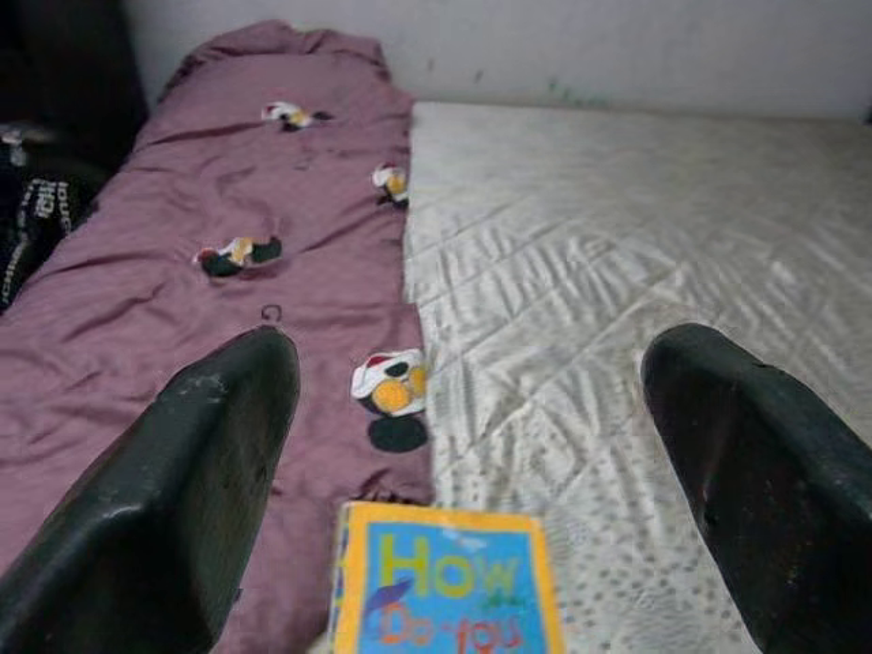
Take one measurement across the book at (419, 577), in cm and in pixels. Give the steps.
Real size ≈ 15.8 cm
Opposite edges: (335, 577), (551, 577)
Size in pixels = 551 − 335 = 216 px
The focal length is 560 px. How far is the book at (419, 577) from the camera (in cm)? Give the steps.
Distance = focal length × real size / size in pixels = 560 × 15.8 / 216 = 41.0 cm
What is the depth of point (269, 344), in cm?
8.8
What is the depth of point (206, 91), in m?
1.021
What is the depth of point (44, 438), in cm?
45.9
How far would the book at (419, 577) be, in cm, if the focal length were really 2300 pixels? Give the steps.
Distance = focal length × real size / size in pixels = 2300 × 15.8 / 216 = 168.2 cm
